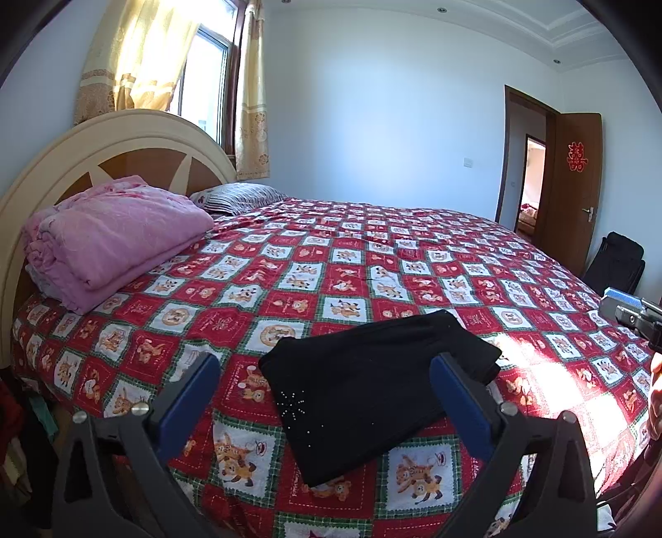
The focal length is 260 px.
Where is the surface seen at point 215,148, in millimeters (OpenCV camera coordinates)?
(-683, -845, 1342)

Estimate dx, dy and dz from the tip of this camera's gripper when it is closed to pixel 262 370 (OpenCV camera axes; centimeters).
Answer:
(-6.7, 6.4, 13.5)

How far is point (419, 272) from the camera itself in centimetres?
63.4

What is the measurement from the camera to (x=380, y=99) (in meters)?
1.917

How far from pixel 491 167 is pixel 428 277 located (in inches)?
93.38

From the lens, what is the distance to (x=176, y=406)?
69mm

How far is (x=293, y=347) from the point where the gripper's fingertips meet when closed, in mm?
160

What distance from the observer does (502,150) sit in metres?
1.907

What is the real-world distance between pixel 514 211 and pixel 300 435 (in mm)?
5020

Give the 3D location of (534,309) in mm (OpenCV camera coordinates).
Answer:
(515, 67, 456)

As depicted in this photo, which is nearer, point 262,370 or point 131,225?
point 262,370

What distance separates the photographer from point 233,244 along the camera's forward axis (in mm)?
711

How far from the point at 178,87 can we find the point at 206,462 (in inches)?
67.02

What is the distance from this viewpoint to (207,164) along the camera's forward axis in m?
1.305

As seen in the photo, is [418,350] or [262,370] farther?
[418,350]

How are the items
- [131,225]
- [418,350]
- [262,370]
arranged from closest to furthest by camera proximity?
[262,370] → [418,350] → [131,225]

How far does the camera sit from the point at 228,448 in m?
0.211

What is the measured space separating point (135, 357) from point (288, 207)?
1.181 meters

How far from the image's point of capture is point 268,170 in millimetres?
1818

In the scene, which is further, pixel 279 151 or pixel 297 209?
pixel 279 151

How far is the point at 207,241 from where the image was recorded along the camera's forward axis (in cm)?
73.9

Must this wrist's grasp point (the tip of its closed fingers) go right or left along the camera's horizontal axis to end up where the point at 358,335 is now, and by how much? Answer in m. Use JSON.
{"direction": "right", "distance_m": 0.045}

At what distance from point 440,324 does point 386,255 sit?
38.7 centimetres

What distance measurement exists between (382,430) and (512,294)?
535 mm

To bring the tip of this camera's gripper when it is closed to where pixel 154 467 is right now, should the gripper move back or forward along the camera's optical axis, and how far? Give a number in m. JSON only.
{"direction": "back", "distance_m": 0.090}

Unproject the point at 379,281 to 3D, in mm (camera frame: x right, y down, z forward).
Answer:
(125, -1, 556)

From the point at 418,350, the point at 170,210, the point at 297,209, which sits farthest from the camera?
the point at 297,209
